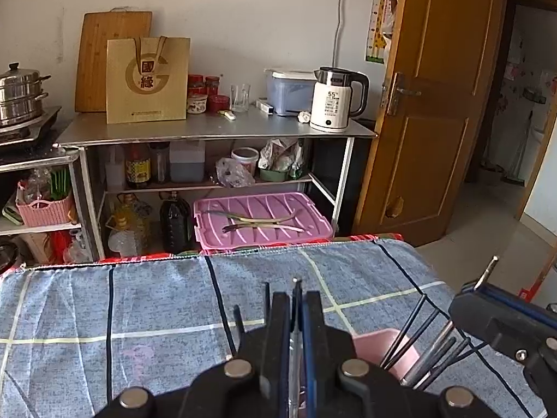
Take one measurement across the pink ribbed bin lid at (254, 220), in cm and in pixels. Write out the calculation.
Physical size ≈ 54.0 cm
Edge pixels: (195, 226), (322, 215)
Size in pixels = √((322 − 195)² + (226 − 215)²) = 127 px
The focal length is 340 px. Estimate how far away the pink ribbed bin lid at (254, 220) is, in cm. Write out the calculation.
Distance from the camera = focal length × physical size / size in pixels = 340 × 54.0 / 127 = 144.6 cm
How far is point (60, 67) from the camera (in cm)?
108.5
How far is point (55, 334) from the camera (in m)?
0.354
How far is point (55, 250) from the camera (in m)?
1.221
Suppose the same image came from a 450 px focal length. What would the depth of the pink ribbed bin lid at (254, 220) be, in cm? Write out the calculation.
Distance from the camera = focal length × physical size / size in pixels = 450 × 54.0 / 127 = 191.3 cm
